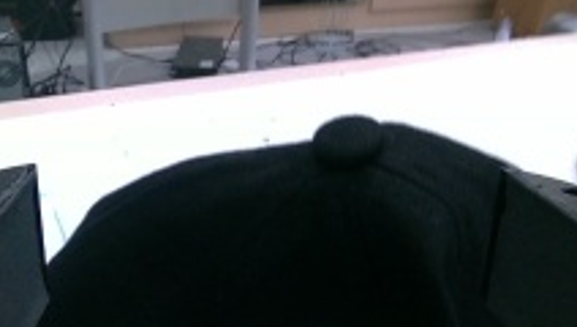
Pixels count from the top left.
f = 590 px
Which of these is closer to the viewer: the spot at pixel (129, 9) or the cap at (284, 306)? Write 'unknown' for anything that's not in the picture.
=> The cap at (284, 306)
